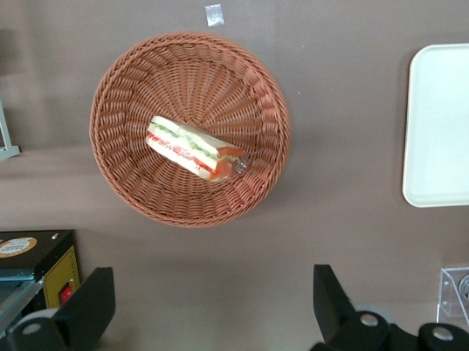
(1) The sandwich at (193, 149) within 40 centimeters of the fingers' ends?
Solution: Yes
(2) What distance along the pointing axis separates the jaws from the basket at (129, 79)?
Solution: 14.3 inches more.
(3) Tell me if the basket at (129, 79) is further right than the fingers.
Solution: No
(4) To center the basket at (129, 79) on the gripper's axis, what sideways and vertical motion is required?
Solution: The gripper should go 5.7 inches to the left and 3.7 inches up.
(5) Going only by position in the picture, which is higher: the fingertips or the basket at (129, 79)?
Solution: The basket at (129, 79) is higher in the picture.
